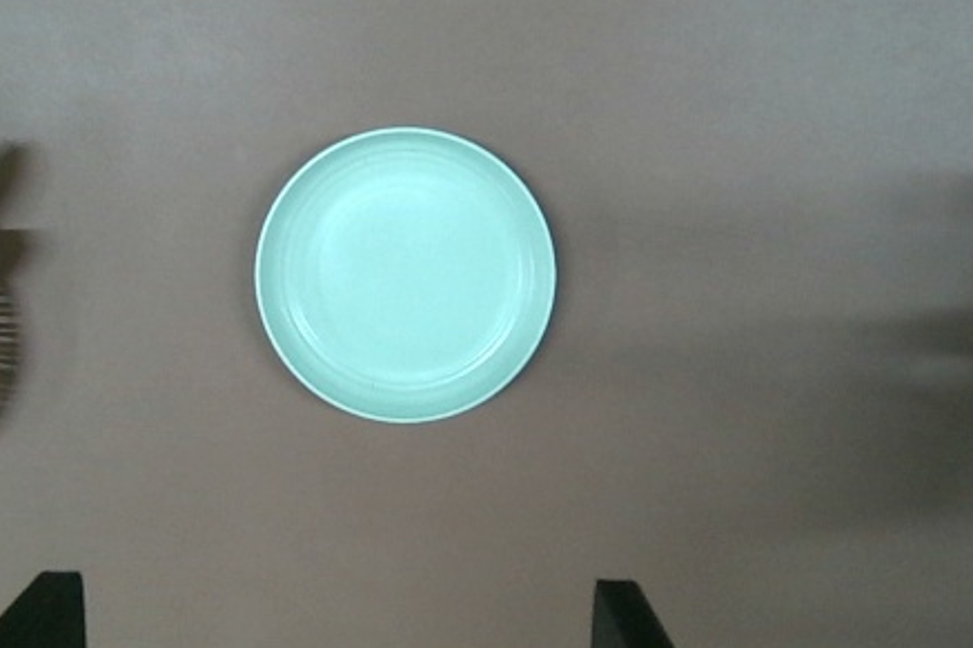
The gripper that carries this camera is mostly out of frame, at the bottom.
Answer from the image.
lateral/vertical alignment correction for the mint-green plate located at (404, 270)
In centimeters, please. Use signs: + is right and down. +1.6, -4.7
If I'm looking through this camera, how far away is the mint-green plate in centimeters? 59.3
